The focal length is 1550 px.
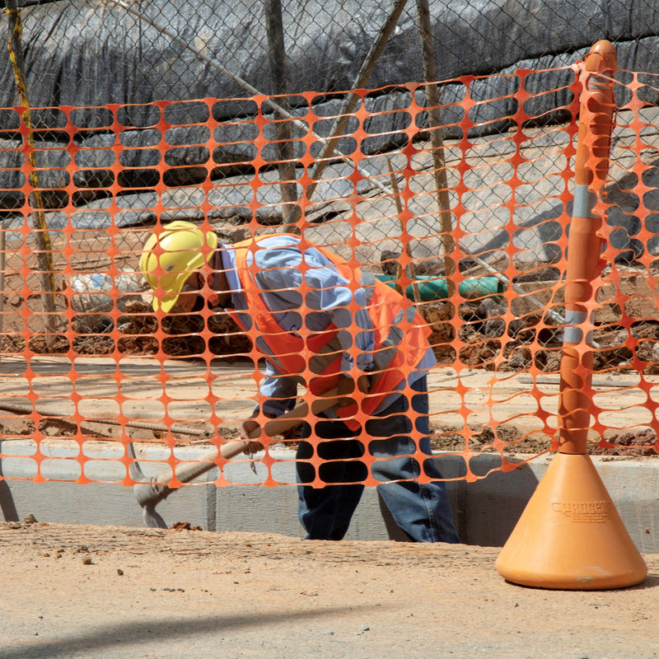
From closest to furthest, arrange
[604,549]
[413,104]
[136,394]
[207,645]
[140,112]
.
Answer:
[207,645]
[604,549]
[413,104]
[136,394]
[140,112]

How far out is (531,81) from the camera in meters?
17.6

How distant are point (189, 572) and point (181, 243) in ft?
6.28

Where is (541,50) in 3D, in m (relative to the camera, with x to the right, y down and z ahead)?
(2.46, -3.23, 18.00)

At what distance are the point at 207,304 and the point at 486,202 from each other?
32.6ft

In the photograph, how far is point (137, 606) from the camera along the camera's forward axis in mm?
4977

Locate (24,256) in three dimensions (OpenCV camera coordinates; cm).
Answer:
(-140, -33, 712)

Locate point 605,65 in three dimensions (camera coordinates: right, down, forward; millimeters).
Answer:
(941, -899, 5293)

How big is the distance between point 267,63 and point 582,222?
49.8 feet

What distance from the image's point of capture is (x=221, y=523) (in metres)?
8.48

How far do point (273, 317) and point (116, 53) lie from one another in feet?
50.7

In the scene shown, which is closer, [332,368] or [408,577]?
[408,577]

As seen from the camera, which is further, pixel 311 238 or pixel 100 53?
pixel 100 53

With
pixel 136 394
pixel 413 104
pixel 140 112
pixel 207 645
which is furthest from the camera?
pixel 140 112

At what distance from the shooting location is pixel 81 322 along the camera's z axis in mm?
17203

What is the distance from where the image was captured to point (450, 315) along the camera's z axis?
597 inches

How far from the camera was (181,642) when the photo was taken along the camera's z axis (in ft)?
14.0

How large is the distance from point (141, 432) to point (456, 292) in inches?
154

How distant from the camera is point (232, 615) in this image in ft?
15.7

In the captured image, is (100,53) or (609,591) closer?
(609,591)

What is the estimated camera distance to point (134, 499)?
872 cm

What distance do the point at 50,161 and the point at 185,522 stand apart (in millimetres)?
14267

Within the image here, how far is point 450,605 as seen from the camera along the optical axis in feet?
16.1
